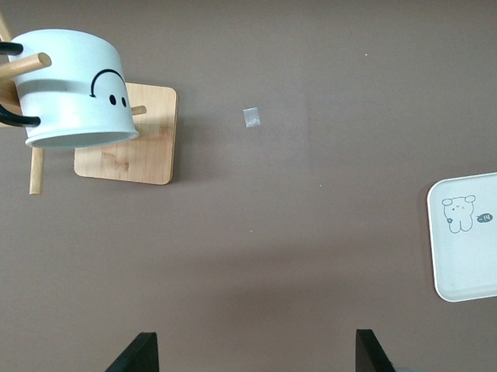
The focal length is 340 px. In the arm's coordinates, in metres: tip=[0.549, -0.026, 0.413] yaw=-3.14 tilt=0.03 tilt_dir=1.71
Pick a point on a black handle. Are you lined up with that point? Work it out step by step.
Black handle: at (18, 120)
Spot straight below the gripper: (273, 219)
Error right in the image: about -0.188 m
Error up in the image: about 0.123 m
Image right, in the arm's axes = (cos(yaw), sin(yaw)) = (cos(-3.14), sin(-3.14)) = (-1.000, -0.002)
Image up, in the arm's axes = (-sin(yaw), cos(yaw)) = (0.002, -1.000)
Move = error right * image right + error up * image up = -0.188 * (-1.000, -0.002) + 0.123 * (0.002, -1.000) = (0.188, -0.123) m
Goal = tip + move = (0.549, -0.026) + (0.188, -0.123) = (0.737, -0.149) m
Distance to move = sqrt(0.188^2 + (-0.123)^2) = 0.225 m
Lined up (within 0.02 m)? 0.225 >= 0.02, so no
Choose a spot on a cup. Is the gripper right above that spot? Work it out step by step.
Cup: at (74, 100)
Spot straight below the gripper: (273, 219)
Error right in the image: about -0.158 m
Error up in the image: about 0.143 m
Image right, in the arm's axes = (cos(yaw), sin(yaw)) = (cos(-3.14), sin(-3.14)) = (-1.000, -0.002)
Image up, in the arm's axes = (-sin(yaw), cos(yaw)) = (0.002, -1.000)
Move = error right * image right + error up * image up = -0.158 * (-1.000, -0.002) + 0.143 * (0.002, -1.000) = (0.158, -0.143) m
Goal = tip + move = (0.549, -0.026) + (0.158, -0.143) = (0.707, -0.169) m
Distance to move = sqrt(0.158^2 + (-0.143)^2) = 0.213 m
Lined up (within 0.02 m)? 0.213 >= 0.02, so no
